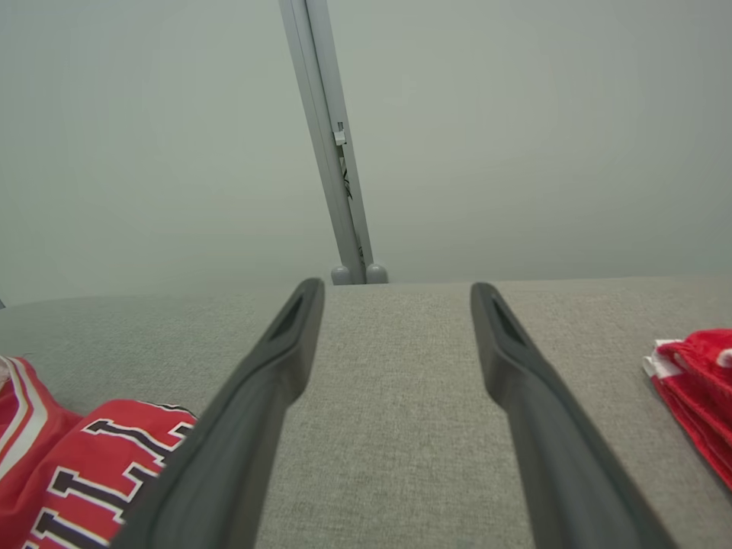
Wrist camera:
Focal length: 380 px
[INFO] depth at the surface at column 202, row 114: 25.2 inches
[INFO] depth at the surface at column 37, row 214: 33.3 inches
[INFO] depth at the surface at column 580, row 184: 21.4 inches
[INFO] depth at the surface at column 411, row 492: 7.6 inches
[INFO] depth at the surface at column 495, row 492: 7.2 inches
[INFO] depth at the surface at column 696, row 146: 18.7 inches
